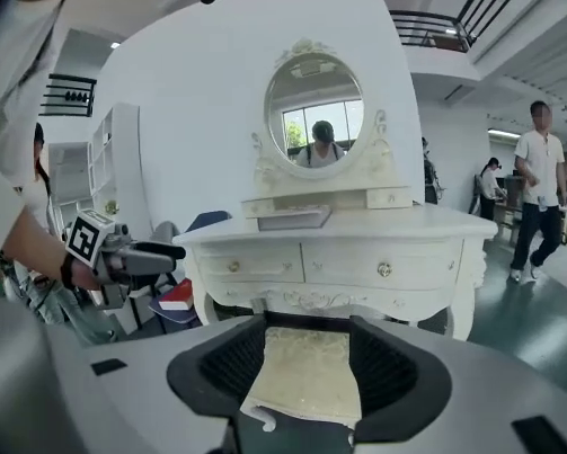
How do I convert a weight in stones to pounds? Multiply the number of stones by 14 to get pounds.
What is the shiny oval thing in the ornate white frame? A mirror
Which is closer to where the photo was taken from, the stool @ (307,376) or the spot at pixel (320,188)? stool @ (307,376)
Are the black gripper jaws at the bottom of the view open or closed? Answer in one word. Open
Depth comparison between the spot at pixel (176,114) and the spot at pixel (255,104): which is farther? spot at pixel (176,114)
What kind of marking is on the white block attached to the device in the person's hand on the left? A black-and-white square marker
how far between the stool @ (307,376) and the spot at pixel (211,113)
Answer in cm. 125.8
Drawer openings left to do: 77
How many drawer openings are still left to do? 77 drawer openings
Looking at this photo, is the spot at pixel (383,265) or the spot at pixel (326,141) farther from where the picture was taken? spot at pixel (326,141)
